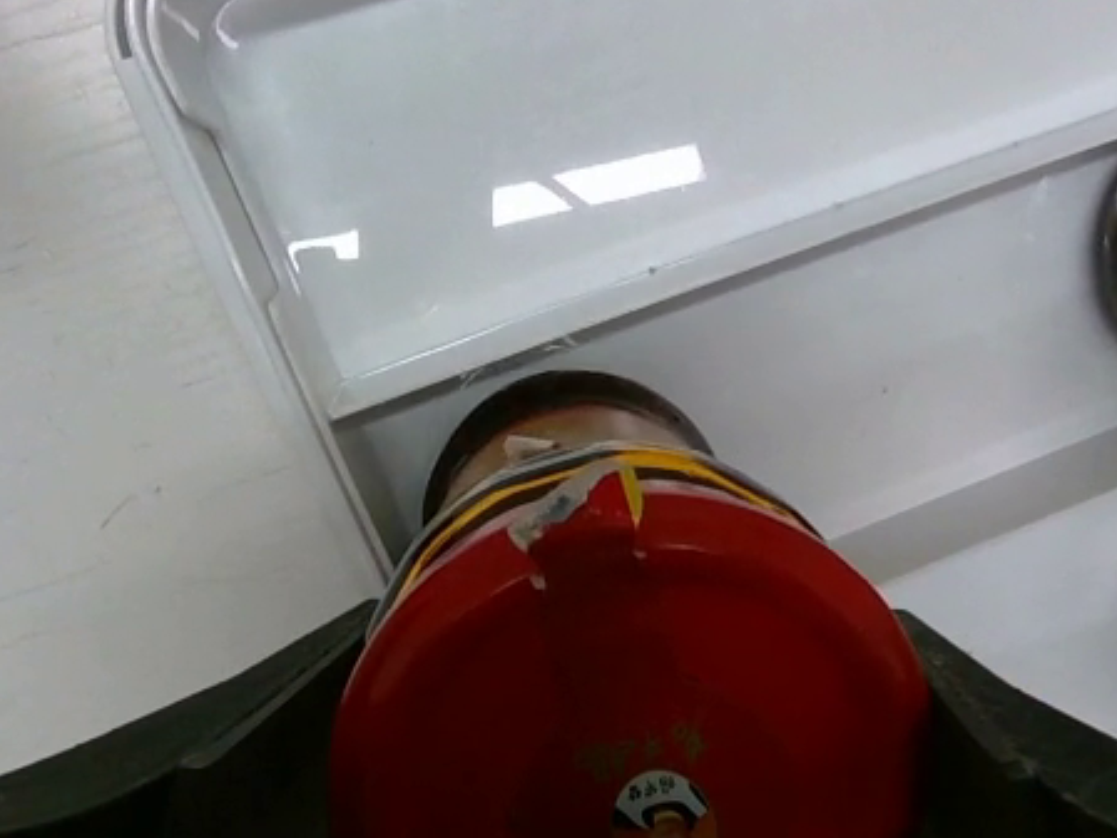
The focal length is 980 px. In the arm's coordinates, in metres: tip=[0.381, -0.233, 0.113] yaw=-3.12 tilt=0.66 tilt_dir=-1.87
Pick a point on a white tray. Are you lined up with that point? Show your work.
White tray: pixel (774, 167)
Going straight down, the gripper lands at: (635, 629)
Error right in the image ≈ 0.051 m
Error up in the image ≈ 0.075 m
Image right, in the arm's axes = (cos(yaw), sin(yaw)) = (cos(-3.12), sin(-3.12)) = (-1.000, -0.022)
Image up, in the arm's axes = (-sin(yaw), cos(yaw)) = (0.022, -1.000)
Move = error right × image right + error up × image up = 0.051 × (-1.000, -0.022) + 0.075 × (0.022, -1.000) = (-0.049, -0.076) m
New position = tip + move = (0.381, -0.233) + (-0.049, -0.076) = (0.332, -0.309) m
Length of the move = √((-0.049)² + (-0.076)²) = 0.090 m
Lined up (within 0.02 m)? 0.090 ≥ 0.02, so no
